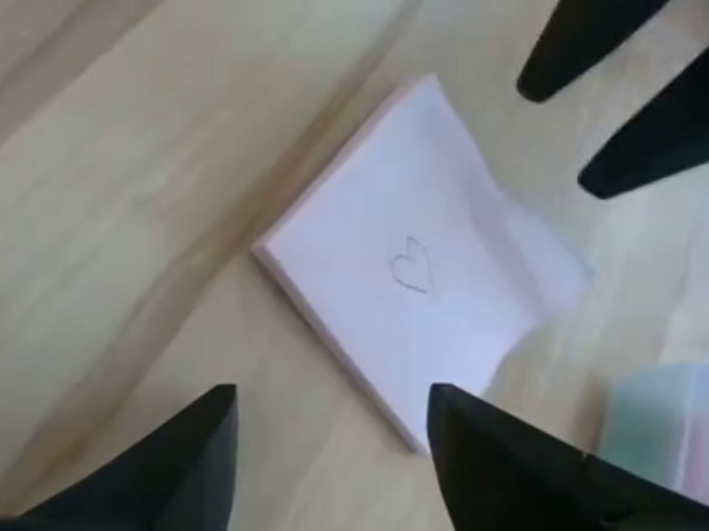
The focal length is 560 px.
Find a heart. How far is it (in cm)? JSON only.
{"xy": [410, 267], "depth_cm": 15.3}
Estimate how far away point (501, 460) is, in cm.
7.8
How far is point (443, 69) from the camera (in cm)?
17.0
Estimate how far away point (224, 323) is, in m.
0.120
